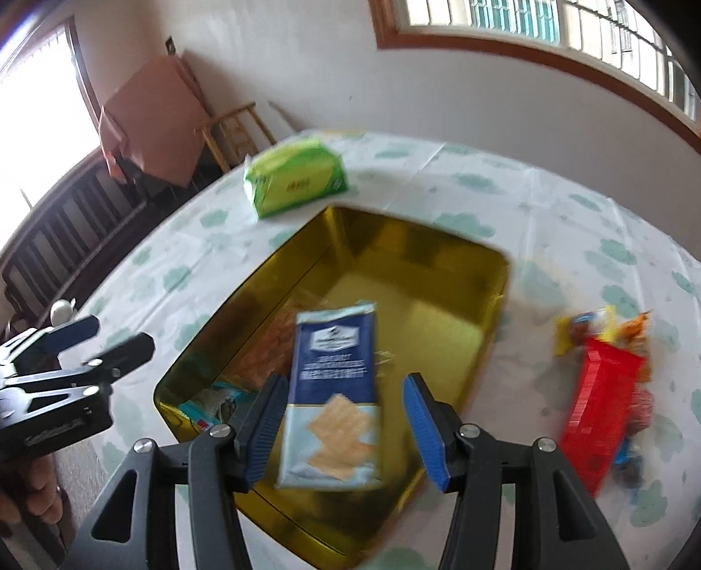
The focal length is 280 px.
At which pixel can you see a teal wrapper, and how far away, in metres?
(207, 405), 0.155 metres

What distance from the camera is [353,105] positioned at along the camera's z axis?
1.134 metres

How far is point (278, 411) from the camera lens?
86 millimetres

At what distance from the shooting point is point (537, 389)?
0.157 m

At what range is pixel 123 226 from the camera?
1.456 meters

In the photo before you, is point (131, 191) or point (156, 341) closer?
point (156, 341)

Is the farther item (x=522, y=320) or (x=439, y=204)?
(x=439, y=204)

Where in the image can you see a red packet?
(601,398)

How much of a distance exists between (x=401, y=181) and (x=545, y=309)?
0.258 m

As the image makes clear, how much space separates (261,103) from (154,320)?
5.519ft

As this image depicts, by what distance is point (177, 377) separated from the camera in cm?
16.2

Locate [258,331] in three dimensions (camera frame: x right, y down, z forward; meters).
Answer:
(-0.079, 0.039, 0.224)

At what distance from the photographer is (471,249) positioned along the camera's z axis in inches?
7.94

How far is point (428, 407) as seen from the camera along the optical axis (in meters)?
0.086

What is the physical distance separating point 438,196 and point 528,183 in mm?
171

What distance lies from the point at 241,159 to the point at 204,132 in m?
0.305

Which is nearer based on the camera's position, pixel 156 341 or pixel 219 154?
pixel 156 341

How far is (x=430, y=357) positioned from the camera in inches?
7.55

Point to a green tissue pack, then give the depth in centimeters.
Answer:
(296, 179), 33.4 centimeters

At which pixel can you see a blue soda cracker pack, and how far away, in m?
(334, 398), 0.143 m

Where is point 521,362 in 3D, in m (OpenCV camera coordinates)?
(0.132, 0.057, 0.174)
